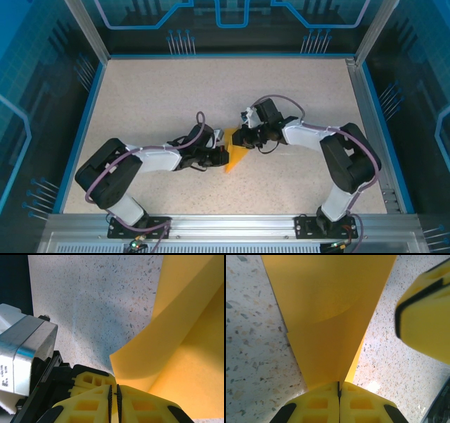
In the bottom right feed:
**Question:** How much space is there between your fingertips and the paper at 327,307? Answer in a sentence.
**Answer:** Right now, the paper at 327,307 is 6 centimeters from the gripper tips.

